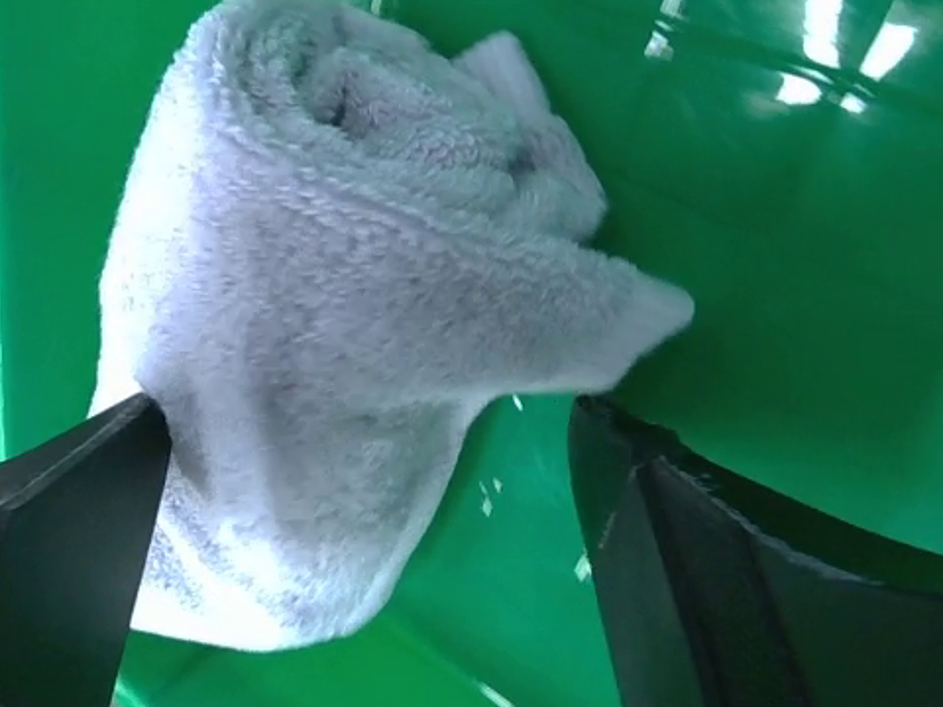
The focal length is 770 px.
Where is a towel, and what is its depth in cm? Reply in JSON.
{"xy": [348, 262], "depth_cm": 11.0}
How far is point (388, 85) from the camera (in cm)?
12.1
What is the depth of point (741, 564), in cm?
8.0
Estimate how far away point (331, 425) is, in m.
0.126
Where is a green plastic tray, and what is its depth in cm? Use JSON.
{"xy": [759, 30], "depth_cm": 11.6}
